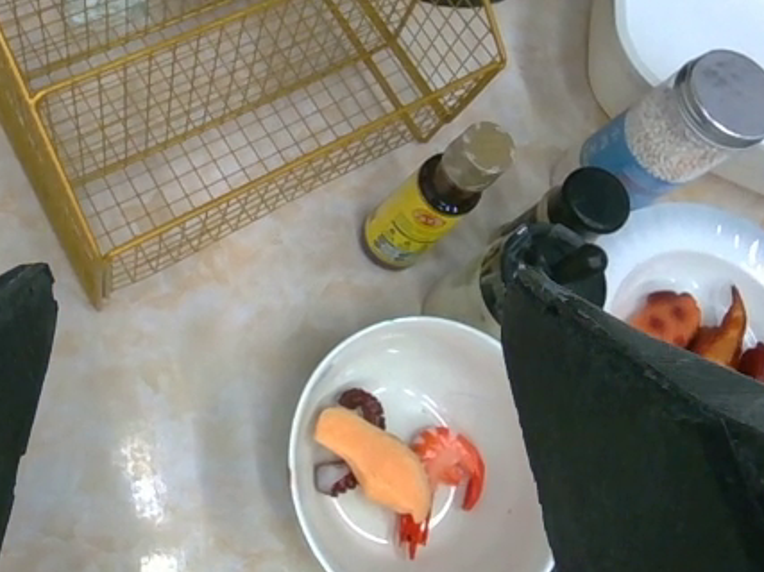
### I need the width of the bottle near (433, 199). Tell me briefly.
Just about 1.3 in.

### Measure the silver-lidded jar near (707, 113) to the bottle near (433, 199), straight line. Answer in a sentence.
I'd say 6.2 in.

